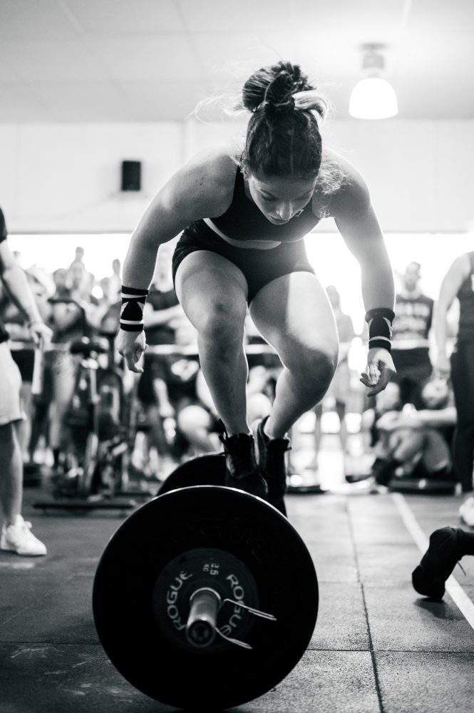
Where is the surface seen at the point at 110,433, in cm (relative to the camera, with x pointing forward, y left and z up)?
(503, 79, -48)

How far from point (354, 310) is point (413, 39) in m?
2.51

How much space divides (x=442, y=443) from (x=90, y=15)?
3828 millimetres

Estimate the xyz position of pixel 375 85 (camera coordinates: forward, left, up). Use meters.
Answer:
(5.94, -1.02, 2.00)

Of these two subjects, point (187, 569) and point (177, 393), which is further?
point (177, 393)

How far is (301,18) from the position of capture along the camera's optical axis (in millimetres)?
5488

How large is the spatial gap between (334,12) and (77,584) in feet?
14.0

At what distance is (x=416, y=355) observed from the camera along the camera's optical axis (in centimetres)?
604

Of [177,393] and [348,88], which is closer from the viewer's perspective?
[177,393]

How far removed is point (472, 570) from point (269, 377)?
289cm

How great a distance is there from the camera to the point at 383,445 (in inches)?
225

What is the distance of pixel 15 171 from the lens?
8320mm

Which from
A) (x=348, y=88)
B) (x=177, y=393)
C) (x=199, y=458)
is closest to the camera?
(x=199, y=458)

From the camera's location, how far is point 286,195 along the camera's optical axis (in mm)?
1679

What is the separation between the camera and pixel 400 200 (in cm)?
798

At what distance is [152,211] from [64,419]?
352 centimetres

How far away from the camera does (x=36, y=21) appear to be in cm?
560

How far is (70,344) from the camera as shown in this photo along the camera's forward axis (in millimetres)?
4766

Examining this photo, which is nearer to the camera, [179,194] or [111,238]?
[179,194]

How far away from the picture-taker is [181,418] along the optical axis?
559 cm

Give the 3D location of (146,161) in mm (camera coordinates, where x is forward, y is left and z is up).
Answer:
(8188, 922, 1985)

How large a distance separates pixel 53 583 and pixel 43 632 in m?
0.64

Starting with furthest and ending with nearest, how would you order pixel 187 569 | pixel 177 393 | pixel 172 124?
pixel 172 124 → pixel 177 393 → pixel 187 569
